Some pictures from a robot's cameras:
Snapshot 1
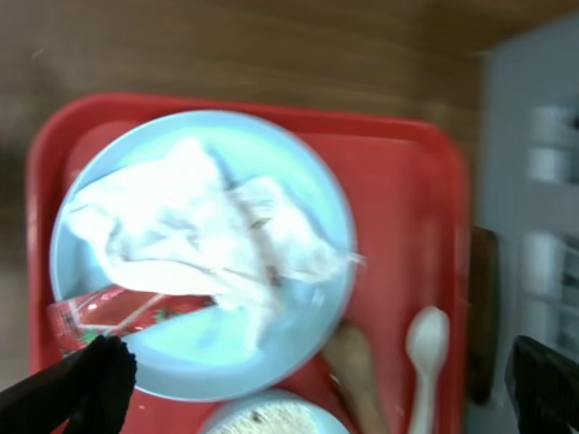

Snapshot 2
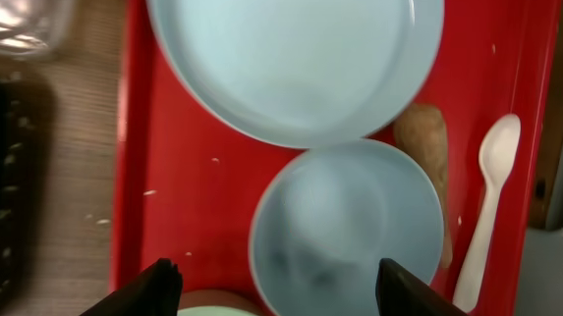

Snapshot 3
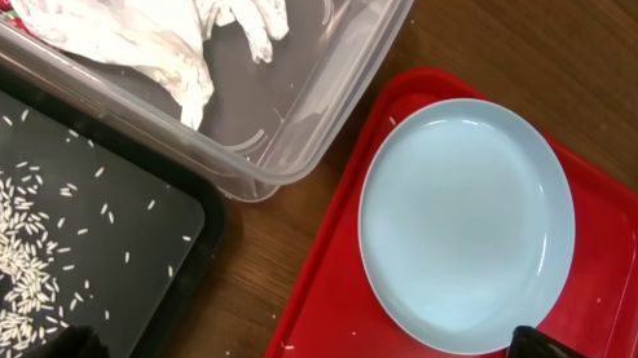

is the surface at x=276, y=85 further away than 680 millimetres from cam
No

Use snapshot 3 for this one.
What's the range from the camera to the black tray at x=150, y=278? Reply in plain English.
The photo places the black tray at x=150, y=278 at a depth of 252 millimetres.

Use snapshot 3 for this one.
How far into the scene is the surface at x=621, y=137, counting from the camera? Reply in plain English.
The surface at x=621, y=137 appears at a camera distance of 391 millimetres.

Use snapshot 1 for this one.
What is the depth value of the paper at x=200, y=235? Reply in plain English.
The paper at x=200, y=235 sits 268 millimetres from the camera.

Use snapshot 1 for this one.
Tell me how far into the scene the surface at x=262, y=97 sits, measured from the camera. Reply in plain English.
From the lens, the surface at x=262, y=97 is about 282 millimetres away.

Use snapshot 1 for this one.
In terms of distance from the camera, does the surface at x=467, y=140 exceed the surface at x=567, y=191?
Yes

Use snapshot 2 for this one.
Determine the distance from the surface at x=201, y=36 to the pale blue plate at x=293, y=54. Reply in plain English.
From the surface at x=201, y=36 to the pale blue plate at x=293, y=54 it is 60 millimetres.

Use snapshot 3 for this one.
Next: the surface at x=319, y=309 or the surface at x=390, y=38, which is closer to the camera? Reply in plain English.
In the depth comparison of the surface at x=319, y=309 and the surface at x=390, y=38, the closer one is the surface at x=390, y=38.

